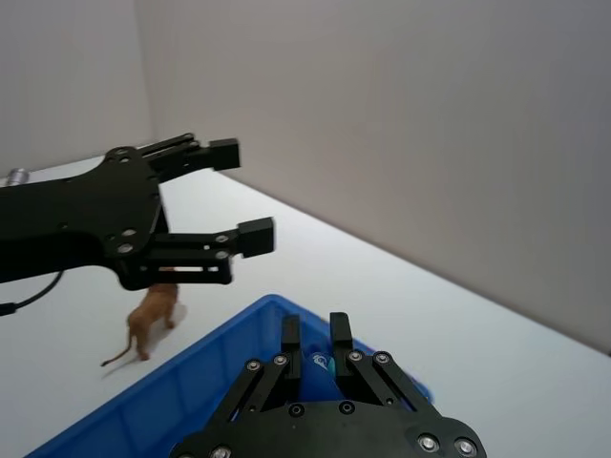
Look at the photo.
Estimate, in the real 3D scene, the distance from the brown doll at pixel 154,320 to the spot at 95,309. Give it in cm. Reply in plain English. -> Between the brown doll at pixel 154,320 and the spot at 95,309, the distance is 11.1 centimetres.
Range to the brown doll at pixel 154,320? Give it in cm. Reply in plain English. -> The brown doll at pixel 154,320 has a depth from the camera of 39.8 centimetres.
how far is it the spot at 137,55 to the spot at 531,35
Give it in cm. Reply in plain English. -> The distance separating the spot at 137,55 and the spot at 531,35 is roughly 78.3 centimetres.
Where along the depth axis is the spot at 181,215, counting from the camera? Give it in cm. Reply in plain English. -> As far as I can tell, the spot at 181,215 is 65.1 centimetres from the camera.
